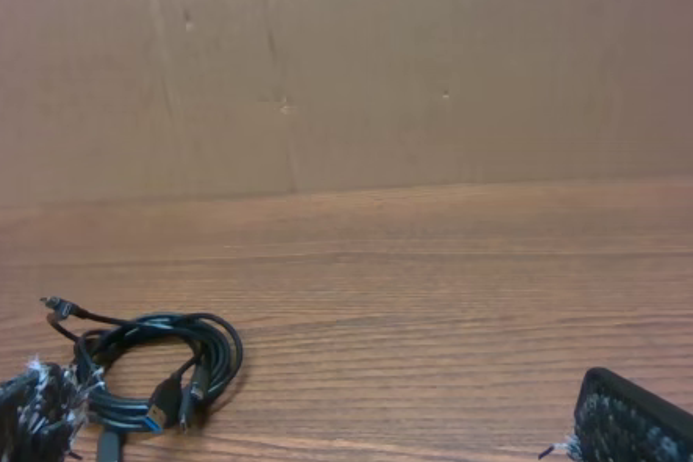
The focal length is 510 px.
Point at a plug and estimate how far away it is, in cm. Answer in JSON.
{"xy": [165, 401], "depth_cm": 32.1}
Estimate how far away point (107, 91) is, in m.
0.649
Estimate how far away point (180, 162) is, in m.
0.674
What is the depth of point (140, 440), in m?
0.325
